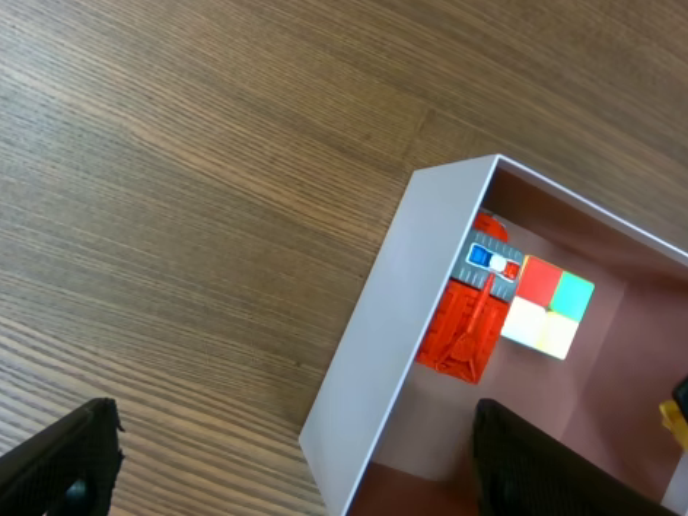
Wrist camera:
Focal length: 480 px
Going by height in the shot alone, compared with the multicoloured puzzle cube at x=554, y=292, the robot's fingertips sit lower.
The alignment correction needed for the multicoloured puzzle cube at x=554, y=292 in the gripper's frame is 0.148 m right and 0.067 m down.
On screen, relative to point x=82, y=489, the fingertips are higher.
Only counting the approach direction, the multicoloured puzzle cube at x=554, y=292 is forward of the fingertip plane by 0.164 m.
